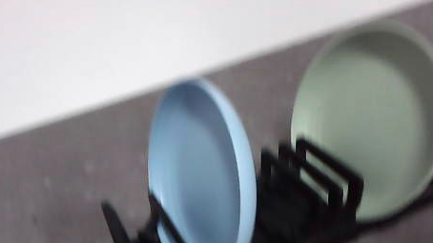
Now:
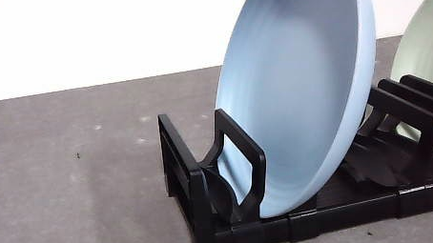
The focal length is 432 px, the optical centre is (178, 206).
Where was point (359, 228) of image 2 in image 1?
out of view
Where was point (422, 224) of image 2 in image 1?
out of view
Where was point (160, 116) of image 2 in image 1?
[103, 200]
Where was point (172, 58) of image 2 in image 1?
[105, 89]
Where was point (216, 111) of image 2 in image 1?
[150, 192]
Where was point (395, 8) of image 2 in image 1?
[303, 15]
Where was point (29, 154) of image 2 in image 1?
out of view
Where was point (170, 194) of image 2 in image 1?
out of view
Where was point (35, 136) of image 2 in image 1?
out of view
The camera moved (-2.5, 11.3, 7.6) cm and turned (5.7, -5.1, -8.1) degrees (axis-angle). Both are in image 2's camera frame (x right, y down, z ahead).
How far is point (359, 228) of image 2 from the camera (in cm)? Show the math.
Same point in image 1: out of view, so can't triangulate
Depth by eye ≈ 34.6 cm
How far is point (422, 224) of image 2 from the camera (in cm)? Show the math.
Same point in image 1: out of view, so can't triangulate
Depth by eye ≈ 34.1 cm
